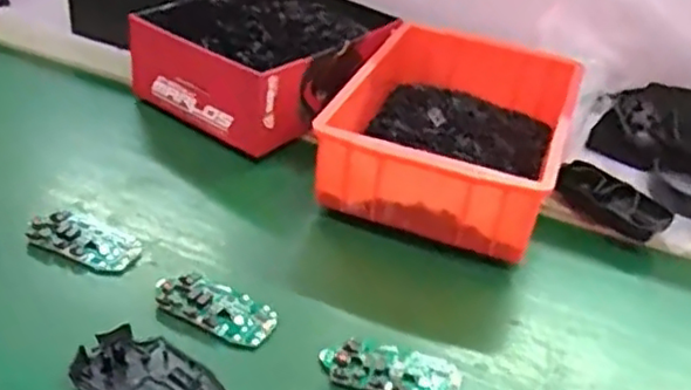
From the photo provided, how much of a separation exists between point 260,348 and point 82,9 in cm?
50.5

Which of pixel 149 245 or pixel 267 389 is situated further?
pixel 149 245

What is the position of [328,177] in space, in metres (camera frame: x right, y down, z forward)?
(-0.015, -0.016, 0.673)

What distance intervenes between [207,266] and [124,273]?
0.07 metres

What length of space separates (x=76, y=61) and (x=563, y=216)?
0.59 metres

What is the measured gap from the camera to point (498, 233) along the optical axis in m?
0.63

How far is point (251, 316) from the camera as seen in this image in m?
0.57

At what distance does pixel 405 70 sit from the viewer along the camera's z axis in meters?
0.90

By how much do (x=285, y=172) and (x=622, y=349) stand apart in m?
0.34

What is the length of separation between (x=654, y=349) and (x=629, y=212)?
0.14m

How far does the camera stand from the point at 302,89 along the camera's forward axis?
743 mm

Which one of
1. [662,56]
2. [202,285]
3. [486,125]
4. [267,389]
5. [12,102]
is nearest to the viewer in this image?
[267,389]

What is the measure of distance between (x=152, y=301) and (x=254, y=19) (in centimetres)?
45.1

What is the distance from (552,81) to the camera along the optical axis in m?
0.84

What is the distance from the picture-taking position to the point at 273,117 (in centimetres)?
73.8

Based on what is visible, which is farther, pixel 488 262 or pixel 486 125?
pixel 486 125

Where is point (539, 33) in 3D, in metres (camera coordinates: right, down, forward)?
(0.240, -0.200, 0.932)

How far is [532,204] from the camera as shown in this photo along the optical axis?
62.7 centimetres

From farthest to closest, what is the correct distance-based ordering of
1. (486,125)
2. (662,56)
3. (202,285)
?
(662,56) > (486,125) > (202,285)

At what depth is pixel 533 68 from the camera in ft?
2.76

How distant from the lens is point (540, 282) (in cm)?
63.8

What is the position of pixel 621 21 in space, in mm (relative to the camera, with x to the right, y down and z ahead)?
(330, -208, 903)

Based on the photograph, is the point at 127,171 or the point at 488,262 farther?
the point at 127,171
